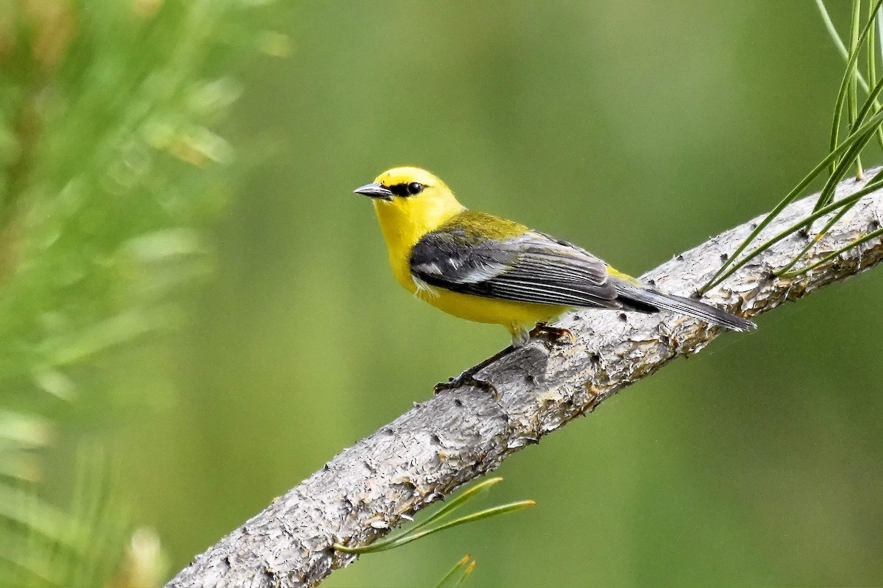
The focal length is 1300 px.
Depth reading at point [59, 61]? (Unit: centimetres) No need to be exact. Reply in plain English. Approximately 22 centimeters.
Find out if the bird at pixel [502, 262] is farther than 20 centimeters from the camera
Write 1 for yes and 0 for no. 1
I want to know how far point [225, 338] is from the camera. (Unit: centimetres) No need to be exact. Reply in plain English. It's 38 centimeters away.
